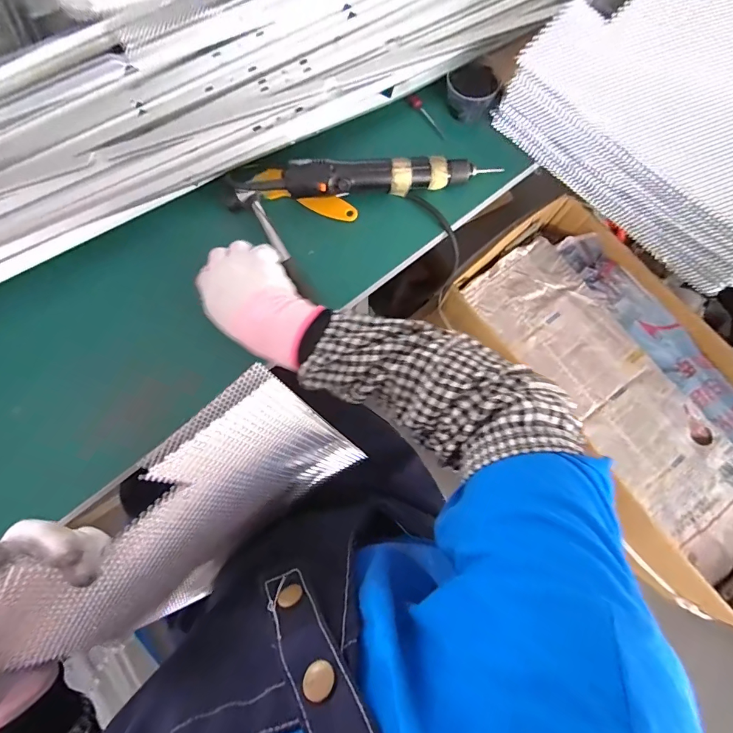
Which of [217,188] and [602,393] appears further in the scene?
[602,393]

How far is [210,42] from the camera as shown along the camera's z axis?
434mm

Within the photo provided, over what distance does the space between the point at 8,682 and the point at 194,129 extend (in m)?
0.492

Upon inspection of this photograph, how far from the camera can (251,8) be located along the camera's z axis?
1.386 ft

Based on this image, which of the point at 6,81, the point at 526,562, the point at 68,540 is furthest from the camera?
the point at 6,81

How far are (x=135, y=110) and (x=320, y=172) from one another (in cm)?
20.6

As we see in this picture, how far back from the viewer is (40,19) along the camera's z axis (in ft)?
1.483

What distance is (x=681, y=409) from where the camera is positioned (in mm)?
614

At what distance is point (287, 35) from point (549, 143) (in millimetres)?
327

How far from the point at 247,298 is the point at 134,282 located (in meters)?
0.226

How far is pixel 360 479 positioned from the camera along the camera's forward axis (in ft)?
1.695

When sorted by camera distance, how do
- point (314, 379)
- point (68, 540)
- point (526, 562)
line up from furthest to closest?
point (314, 379) → point (68, 540) → point (526, 562)

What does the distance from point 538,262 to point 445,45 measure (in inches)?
12.97

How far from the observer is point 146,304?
538 millimetres

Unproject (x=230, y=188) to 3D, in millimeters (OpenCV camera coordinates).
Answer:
(-165, -215, 487)

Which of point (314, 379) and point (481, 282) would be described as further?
point (481, 282)

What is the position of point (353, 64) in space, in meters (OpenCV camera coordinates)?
(-0.015, -0.339, 0.450)

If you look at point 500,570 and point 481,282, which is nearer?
point 500,570

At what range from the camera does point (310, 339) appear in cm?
35.4

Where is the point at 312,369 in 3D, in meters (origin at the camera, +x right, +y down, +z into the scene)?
(-0.048, 0.003, 0.353)

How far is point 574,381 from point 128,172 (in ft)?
2.138

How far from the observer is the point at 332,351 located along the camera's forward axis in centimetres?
34.6

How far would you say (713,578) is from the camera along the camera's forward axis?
575mm
